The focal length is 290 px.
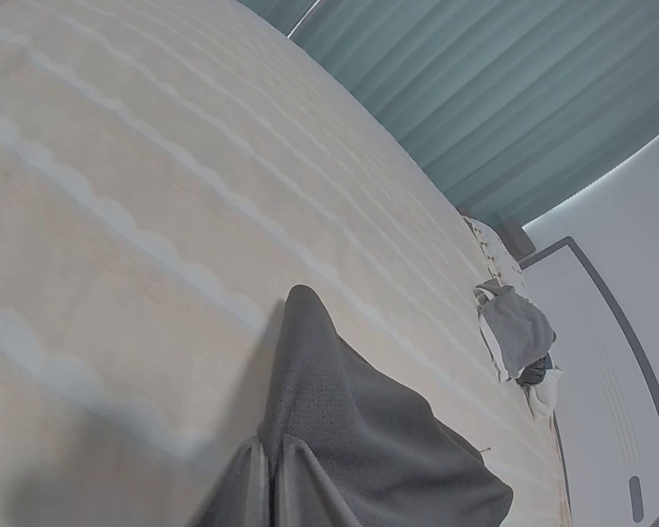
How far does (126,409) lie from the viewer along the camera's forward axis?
0.267ft

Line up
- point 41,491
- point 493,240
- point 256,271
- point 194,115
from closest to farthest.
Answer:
point 41,491
point 256,271
point 194,115
point 493,240

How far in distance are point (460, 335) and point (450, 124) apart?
1.408 m

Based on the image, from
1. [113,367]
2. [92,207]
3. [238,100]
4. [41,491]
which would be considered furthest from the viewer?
[238,100]

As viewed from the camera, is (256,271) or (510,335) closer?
(256,271)

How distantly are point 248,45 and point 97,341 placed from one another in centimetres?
61.7

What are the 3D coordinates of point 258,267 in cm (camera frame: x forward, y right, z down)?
(17.8, -4.4, 0.2)

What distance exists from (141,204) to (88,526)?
0.150 meters

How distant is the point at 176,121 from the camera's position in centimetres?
19.3

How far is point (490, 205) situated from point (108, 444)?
2.043 m

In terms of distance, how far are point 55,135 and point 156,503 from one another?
0.625 ft

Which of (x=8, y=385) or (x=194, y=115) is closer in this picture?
(x=8, y=385)

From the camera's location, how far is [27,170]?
0.090 meters

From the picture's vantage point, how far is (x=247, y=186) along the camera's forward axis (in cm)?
21.5

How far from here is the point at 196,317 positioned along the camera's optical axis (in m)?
0.127

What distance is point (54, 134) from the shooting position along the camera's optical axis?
0.359ft

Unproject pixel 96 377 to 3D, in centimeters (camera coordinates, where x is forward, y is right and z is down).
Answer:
(7.9, -8.5, 4.1)

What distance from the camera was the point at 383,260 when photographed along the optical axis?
334 millimetres

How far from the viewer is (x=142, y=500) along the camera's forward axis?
0.067 m

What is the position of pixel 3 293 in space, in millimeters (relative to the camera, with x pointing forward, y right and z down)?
(64, -118, 8)

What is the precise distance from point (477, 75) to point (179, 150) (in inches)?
64.70

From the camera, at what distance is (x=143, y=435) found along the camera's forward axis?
8.1 centimetres

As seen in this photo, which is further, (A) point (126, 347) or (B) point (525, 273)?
(B) point (525, 273)
